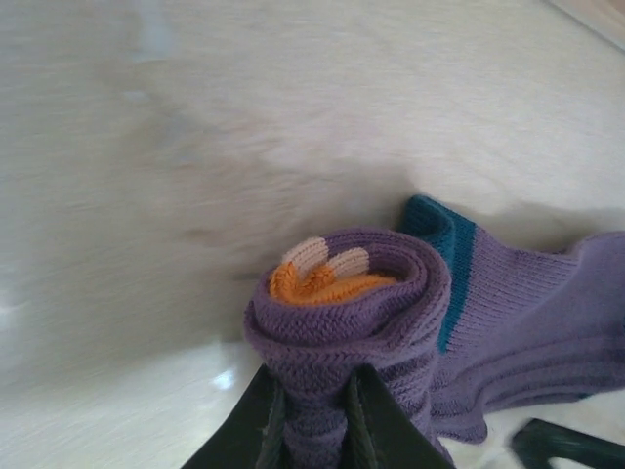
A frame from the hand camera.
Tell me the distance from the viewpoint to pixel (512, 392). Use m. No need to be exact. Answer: About 0.16 meters
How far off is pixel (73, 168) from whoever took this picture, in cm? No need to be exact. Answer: About 8 centimeters
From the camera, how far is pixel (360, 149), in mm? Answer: About 102 millimeters
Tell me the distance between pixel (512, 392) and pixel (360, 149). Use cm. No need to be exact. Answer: About 12 centimeters
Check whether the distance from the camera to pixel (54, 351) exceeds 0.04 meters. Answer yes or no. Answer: Yes
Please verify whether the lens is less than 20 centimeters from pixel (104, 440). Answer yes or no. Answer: Yes
